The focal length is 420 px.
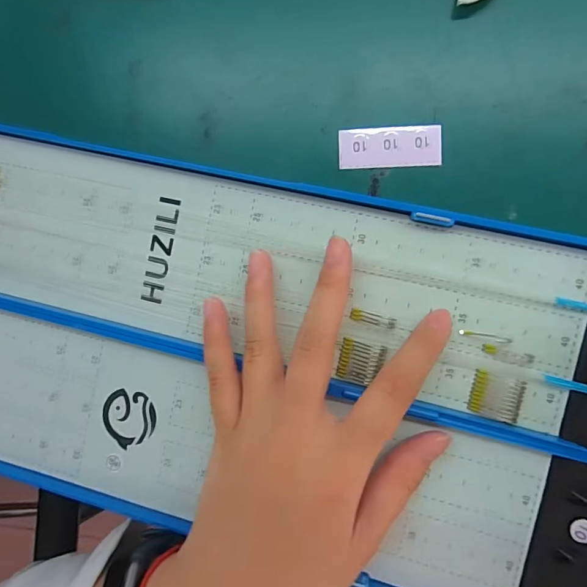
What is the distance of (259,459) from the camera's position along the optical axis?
0.571 feet

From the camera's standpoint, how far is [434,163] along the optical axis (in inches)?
7.48

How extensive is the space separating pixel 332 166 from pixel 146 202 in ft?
0.306

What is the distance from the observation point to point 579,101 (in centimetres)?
18.1

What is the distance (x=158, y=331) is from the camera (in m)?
0.211

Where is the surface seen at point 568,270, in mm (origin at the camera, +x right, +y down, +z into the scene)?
(119, -10, 181)

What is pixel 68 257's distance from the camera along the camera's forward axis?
21.7 centimetres

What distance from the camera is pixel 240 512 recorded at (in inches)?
6.86

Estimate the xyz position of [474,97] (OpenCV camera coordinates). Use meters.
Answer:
(0.082, -0.089, 0.186)

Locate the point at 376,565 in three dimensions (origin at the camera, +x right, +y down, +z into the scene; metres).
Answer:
(0.039, 0.126, 0.203)

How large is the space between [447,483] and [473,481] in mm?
11

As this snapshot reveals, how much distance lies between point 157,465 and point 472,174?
0.207 meters

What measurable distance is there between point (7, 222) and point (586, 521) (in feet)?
1.012

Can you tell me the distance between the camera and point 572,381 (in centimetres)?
18.3

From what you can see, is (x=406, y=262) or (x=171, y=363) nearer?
(x=406, y=262)

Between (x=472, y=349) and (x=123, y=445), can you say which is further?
(x=123, y=445)

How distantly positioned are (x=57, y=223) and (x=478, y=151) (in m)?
0.210

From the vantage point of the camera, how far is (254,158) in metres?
0.202

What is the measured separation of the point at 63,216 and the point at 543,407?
0.806 ft

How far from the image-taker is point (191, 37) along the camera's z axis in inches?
8.09

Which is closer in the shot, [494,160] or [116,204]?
[494,160]
